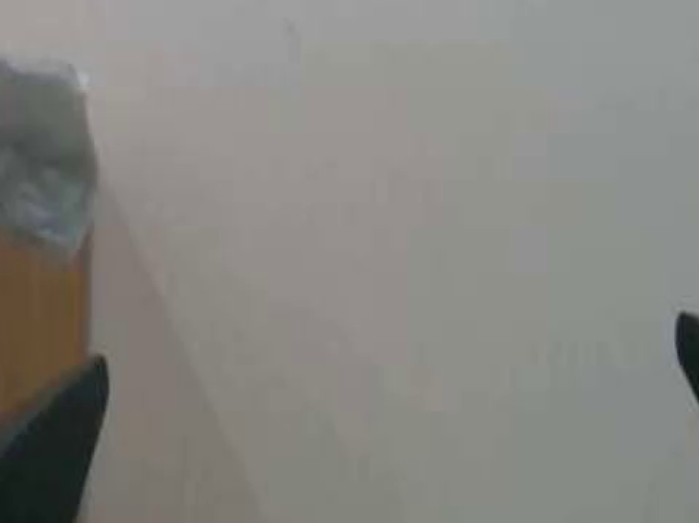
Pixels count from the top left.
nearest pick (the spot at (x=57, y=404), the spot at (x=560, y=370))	spot at (x=57, y=404)
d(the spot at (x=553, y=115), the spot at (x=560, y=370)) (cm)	18.3
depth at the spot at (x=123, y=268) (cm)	67.4
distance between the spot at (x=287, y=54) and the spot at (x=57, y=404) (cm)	57.1
